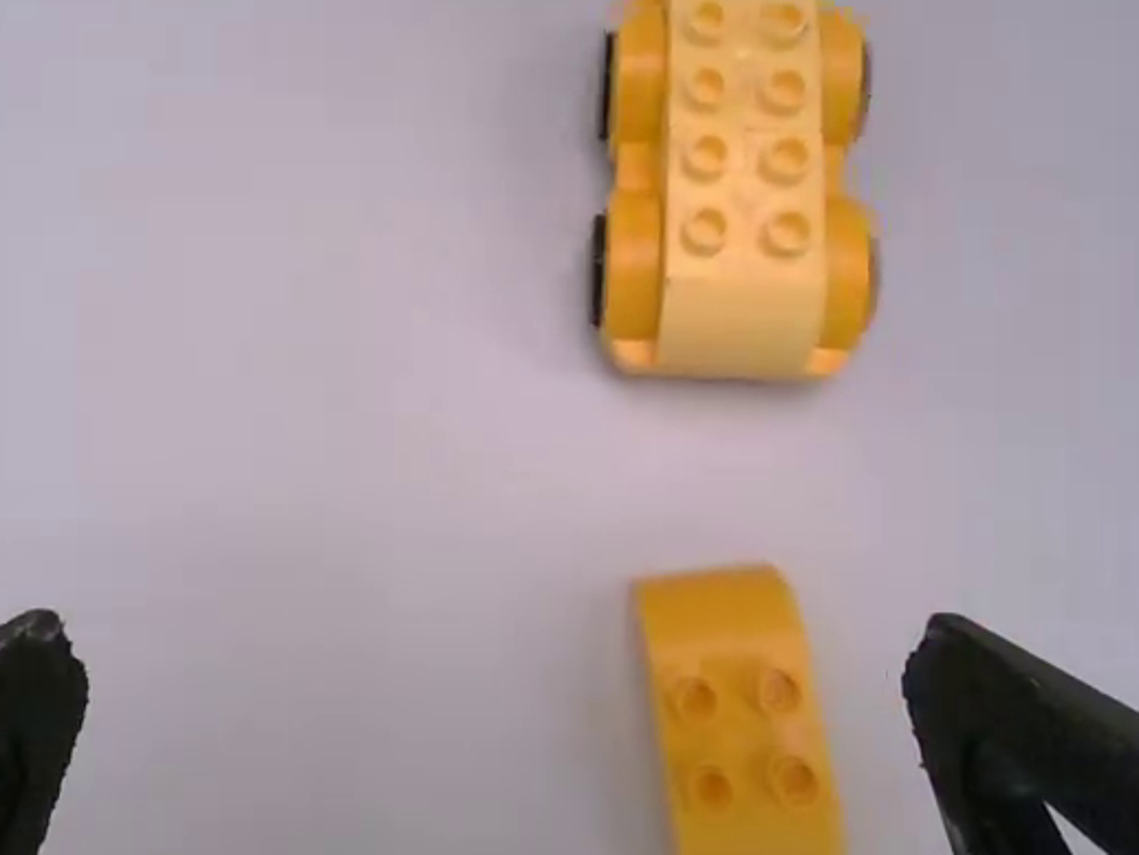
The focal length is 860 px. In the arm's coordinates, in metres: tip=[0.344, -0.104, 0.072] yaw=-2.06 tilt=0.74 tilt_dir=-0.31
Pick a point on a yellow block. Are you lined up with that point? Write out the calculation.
Yellow block: at (752, 787)
Going straight down, the gripper lands at: (564, 623)
Error right in the image ≈ 0.037 m
Error up in the image ≈ -0.030 m
Image right, in the arm's axes = (cos(yaw), sin(yaw)) = (cos(-2.06), sin(-2.06)) = (-0.470, -0.883)
Image up, in the arm's axes = (-sin(yaw), cos(yaw)) = (0.883, -0.470)
Move = error right × image right + error up × image up = 0.037 × (-0.470, -0.883) + (-0.030) × (0.883, -0.470) = (-0.044, -0.019) m
Target = tip + move = (0.344, -0.104) + (-0.044, -0.019) = (0.300, -0.123) m
Length of the move = √((-0.044)² + (-0.019)²) = 0.048 m
Lined up (within 0.02 m)? 0.048 ≥ 0.02, so no
